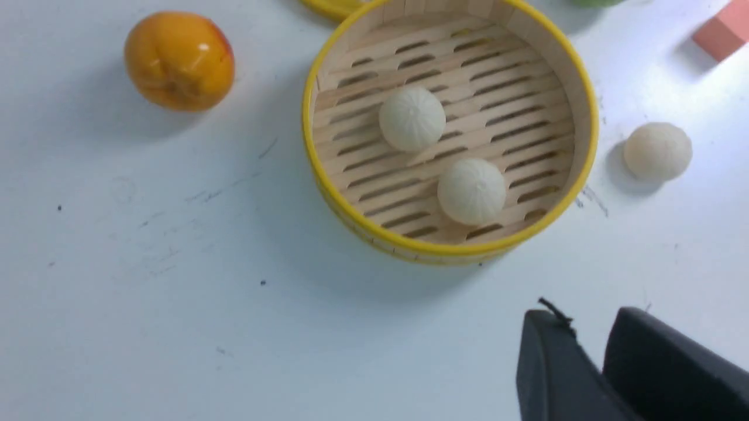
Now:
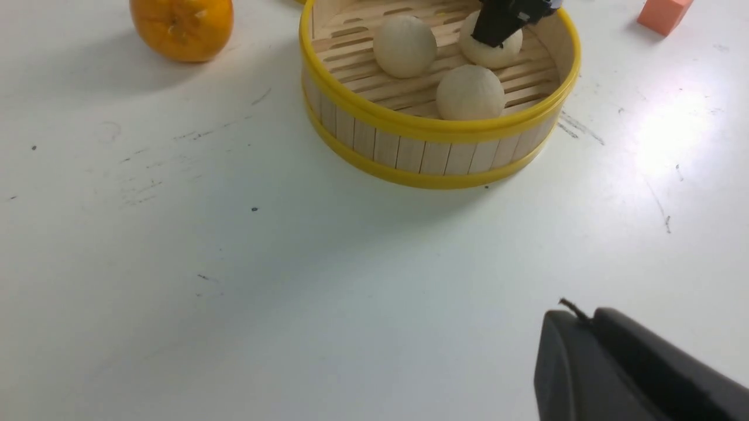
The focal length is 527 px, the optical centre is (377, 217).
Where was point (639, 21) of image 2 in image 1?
[694, 39]
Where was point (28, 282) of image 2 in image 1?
[75, 354]
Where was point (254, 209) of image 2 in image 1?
[263, 282]
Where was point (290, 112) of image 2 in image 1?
[296, 167]
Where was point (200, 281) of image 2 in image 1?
[215, 360]
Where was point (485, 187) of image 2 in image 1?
[479, 264]
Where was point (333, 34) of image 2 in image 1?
[341, 82]
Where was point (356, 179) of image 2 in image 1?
[355, 253]
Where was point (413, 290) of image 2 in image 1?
[396, 376]
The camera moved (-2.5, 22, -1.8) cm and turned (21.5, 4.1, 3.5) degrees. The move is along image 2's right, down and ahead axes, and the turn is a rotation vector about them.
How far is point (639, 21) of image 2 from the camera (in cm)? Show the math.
In image 1: (694, 39)
Lens distortion: small
Without the rotation = (694, 39) rotated by (-21.5, -4.1, -3.5) degrees = (624, 230)
Disparity in y = 230 - 21 = 209 px
Pixels from centre = 230 - 217 = 13 px
Depth = (focal length * move down - pixels from centre * move ahead) / disparity = (527 * 22 - 13 * (-1.8)) / 209 = (11594 - (-23.4)) / 209 = 11617.4 / 209 = 55.6 cm
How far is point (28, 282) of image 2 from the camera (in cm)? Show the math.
In image 1: (75, 354)
Lens distortion: small
Without the rotation = (75, 354) rotated by (-21.5, -4.1, -3.5) degrees = (-32, 643)
Disparity in y = 643 - 282 = 361 px
Pixels from centre = 643 - 217 = 426 px
Depth = (focal length * move down - pixels from centre * move ahead) / disparity = (527 * 22 - 426 * (-1.8)) / 361 = (11594 - (-766.8)) / 361 = 12360.8 / 361 = 34.2 cm
